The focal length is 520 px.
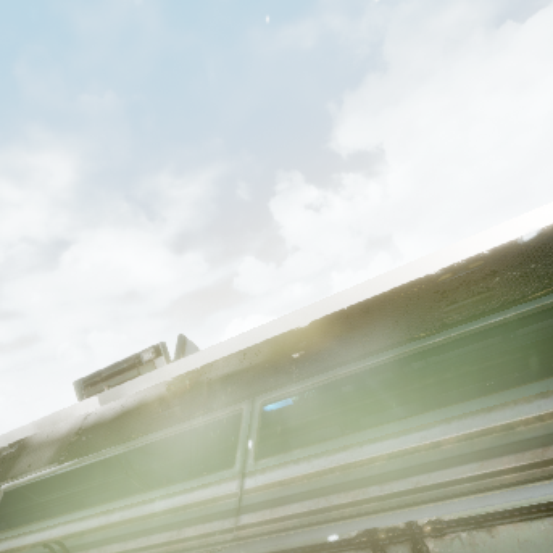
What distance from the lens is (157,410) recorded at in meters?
6.22

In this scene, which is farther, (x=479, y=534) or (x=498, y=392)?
(x=498, y=392)

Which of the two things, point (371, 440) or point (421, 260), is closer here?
point (371, 440)

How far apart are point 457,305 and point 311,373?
4.94ft

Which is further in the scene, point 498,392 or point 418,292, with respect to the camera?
point 418,292

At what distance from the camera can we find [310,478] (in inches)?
133

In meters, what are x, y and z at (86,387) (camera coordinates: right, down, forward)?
(-4.29, 2.53, 11.16)

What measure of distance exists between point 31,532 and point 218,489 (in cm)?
232

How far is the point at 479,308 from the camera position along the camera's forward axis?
4612mm

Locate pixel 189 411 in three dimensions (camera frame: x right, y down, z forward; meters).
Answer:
(-1.01, 1.59, 5.76)

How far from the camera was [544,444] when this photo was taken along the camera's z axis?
2.75 metres

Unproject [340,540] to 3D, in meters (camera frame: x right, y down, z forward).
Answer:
(0.37, 1.50, 2.73)

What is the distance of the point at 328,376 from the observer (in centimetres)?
405

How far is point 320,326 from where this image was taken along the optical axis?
583 centimetres

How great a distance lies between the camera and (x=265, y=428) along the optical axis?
1068 centimetres

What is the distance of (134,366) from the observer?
10.6 m

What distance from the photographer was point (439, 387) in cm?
958

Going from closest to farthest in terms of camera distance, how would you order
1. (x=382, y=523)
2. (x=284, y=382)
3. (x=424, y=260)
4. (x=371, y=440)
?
(x=382, y=523) → (x=371, y=440) → (x=284, y=382) → (x=424, y=260)

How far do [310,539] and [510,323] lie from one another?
6.82m

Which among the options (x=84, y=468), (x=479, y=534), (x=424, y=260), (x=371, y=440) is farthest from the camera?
(x=84, y=468)

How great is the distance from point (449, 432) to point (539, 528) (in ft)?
2.64

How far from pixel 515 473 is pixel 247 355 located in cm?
383

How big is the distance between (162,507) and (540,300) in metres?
3.19
